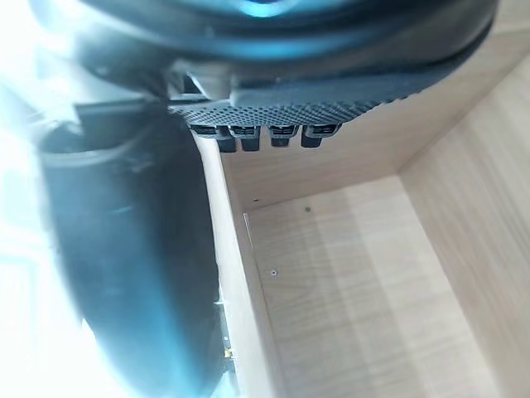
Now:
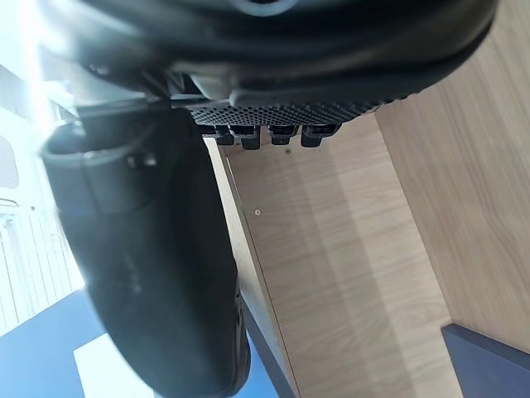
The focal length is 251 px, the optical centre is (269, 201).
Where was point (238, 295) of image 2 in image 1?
on the gripper
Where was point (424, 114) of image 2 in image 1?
[454, 176]
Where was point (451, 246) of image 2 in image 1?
[502, 326]
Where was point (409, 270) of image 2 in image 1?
[452, 353]
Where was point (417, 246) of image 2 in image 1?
[460, 323]
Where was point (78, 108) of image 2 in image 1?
on the gripper
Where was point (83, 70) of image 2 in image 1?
on the gripper
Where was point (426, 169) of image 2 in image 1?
[462, 234]
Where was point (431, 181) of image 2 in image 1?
[469, 247]
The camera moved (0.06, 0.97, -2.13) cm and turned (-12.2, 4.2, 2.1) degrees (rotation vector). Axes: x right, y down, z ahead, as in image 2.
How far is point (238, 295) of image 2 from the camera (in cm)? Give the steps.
Same point in image 1: it moves with the camera, so can't triangulate
Estimated depth ≈ 8.2 cm
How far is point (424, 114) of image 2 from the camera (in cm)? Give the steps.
Same point in image 1: (454, 176)
Lens distortion: small
Without the rotation = (454, 176) rotated by (12.2, -4.2, -2.1) degrees = (433, 116)
Disparity in x = 433 - 424 = 9 px, too small to triangulate
Estimated depth ≈ 43.1 cm
